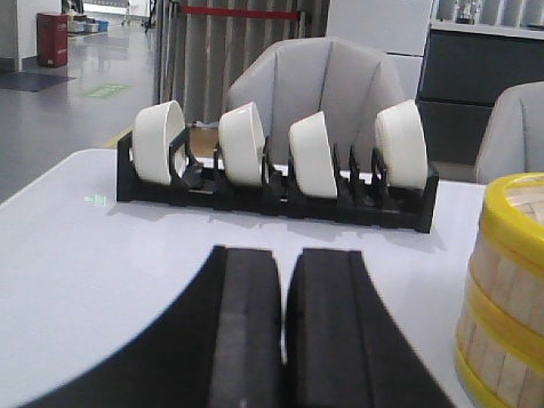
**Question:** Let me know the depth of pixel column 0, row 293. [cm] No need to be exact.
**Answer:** 50 cm.

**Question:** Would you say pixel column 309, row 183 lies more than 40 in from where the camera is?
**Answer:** No.

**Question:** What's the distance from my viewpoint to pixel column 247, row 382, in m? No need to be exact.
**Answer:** 0.08 m.

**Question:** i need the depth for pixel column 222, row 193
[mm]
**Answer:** 711 mm.

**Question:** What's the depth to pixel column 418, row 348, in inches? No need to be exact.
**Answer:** 19 in.

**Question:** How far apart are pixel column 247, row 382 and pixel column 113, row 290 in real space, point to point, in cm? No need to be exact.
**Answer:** 47 cm.

